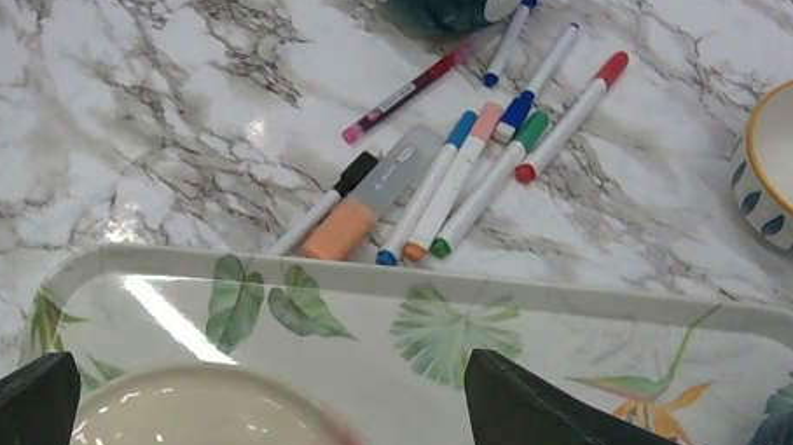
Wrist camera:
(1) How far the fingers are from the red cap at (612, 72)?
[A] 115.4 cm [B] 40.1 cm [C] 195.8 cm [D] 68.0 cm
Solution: [B] 40.1 cm
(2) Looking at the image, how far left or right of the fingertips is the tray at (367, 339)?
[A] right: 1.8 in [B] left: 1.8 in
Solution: [A] right: 1.8 in
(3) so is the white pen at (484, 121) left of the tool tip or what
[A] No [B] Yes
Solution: [A] No
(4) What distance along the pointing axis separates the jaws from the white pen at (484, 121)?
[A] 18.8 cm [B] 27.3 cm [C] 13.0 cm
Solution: [B] 27.3 cm
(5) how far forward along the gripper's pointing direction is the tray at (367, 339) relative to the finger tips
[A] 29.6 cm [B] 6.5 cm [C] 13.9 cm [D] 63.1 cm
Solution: [C] 13.9 cm
